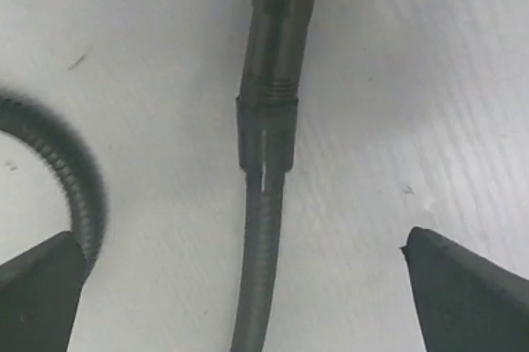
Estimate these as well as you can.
How much reach is still needed along the approach axis to get level with the hose at (17, 118)? Use millimeters. Roughly is fine.

around 74 mm

Sideways adjustment for the hose at (17, 118)? Use millimeters. Roughly is fine.

91 mm left

